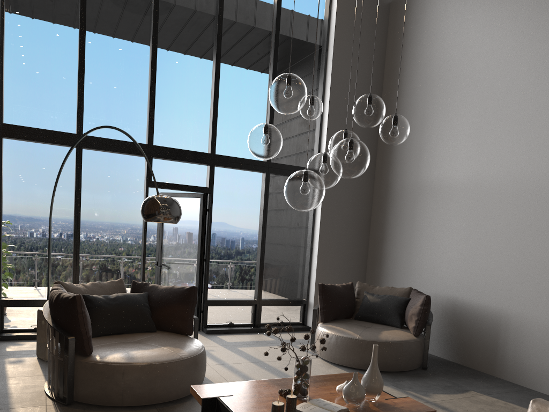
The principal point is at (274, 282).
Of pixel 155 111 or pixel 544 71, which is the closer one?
pixel 544 71

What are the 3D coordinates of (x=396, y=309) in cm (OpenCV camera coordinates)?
(154, 34, 591)

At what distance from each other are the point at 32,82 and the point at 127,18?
1442 mm

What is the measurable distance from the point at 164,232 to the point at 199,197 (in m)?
0.84

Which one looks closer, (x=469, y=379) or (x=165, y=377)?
(x=165, y=377)

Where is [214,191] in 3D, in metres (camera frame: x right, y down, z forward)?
(-0.86, -1.29, 6.69)

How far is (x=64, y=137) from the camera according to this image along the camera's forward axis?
18.6 feet

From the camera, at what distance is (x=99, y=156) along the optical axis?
598 centimetres

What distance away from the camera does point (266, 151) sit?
10.2 ft

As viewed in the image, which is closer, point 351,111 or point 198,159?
point 198,159

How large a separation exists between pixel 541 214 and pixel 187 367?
3.99 metres

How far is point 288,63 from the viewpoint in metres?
6.95

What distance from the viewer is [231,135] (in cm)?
670

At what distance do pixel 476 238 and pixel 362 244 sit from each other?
7.00 ft

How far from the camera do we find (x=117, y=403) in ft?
12.2

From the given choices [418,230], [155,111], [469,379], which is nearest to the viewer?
[469,379]

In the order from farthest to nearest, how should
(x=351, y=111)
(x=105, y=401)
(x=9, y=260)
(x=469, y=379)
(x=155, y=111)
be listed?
(x=351, y=111) → (x=155, y=111) → (x=9, y=260) → (x=469, y=379) → (x=105, y=401)

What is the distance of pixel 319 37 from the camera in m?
7.12

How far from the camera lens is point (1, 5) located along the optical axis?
5.25 meters

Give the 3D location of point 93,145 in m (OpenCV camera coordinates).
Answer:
(-2.25, -1.71, 5.83)

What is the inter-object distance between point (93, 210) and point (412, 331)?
14.0 feet

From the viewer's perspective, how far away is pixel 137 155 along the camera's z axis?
20.1 feet

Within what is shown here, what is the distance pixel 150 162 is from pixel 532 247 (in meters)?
4.71
